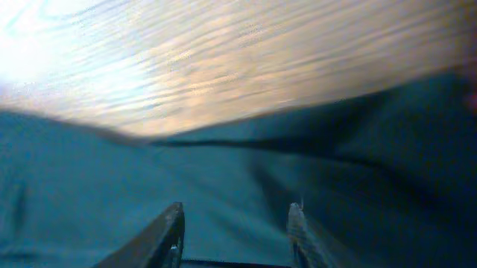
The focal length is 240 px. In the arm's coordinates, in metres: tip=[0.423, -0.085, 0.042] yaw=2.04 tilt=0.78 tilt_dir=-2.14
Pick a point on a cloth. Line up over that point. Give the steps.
Cloth: at (373, 152)
Spot straight below the gripper: (275, 210)
Gap right in the image ≈ 0.052 m
Gap up in the image ≈ 0.031 m
Image right, in the arm's axes = (cos(yaw), sin(yaw)) = (cos(2.04), sin(2.04)) = (-0.452, 0.892)
Image up, in the arm's axes = (-sin(yaw), cos(yaw)) = (-0.892, -0.452)
Move = gap right * image right + gap up * image up = 0.052 * (-0.452, 0.892) + 0.031 * (-0.892, -0.452) = (-0.051, 0.032) m
Target = tip + move = (0.423, -0.085) + (-0.051, 0.032) = (0.372, -0.053) m
Distance to move = sqrt((-0.051)^2 + 0.032^2) = 0.060 m
Lined up before the move (within 0.02 m)? 0.060 >= 0.02, so no
